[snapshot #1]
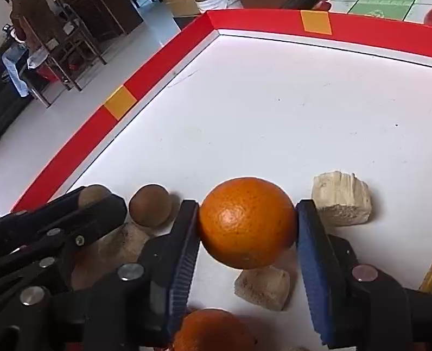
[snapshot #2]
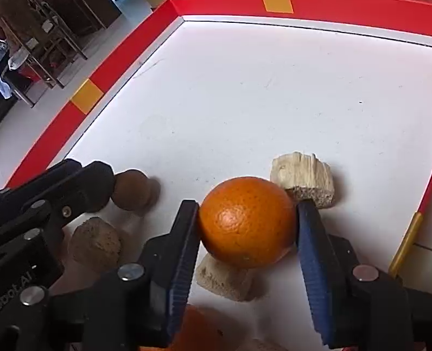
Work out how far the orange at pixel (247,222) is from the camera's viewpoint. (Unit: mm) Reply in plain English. Judging by eye, the orange at pixel (247,222) is 106 mm from the camera.
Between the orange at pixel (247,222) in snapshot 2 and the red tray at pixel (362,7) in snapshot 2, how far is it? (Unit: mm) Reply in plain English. The distance from the red tray at pixel (362,7) in snapshot 2 to the orange at pixel (247,222) in snapshot 2 is 146 mm.
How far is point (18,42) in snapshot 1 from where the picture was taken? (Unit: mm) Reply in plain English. The distance from the camera to point (18,42) in snapshot 1 comes out to 2809 mm.
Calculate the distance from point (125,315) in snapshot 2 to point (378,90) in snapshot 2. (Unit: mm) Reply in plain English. Taking depth into account, point (125,315) in snapshot 2 and point (378,90) in snapshot 2 are 153 mm apart.
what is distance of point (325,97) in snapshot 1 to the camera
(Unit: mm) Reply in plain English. Point (325,97) in snapshot 1 lies at roughly 194 mm from the camera.
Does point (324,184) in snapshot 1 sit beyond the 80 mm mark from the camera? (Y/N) Y
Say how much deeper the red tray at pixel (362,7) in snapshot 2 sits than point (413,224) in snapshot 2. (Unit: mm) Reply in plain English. The distance from the camera to the red tray at pixel (362,7) in snapshot 2 exceeds that to point (413,224) in snapshot 2 by 72 mm.
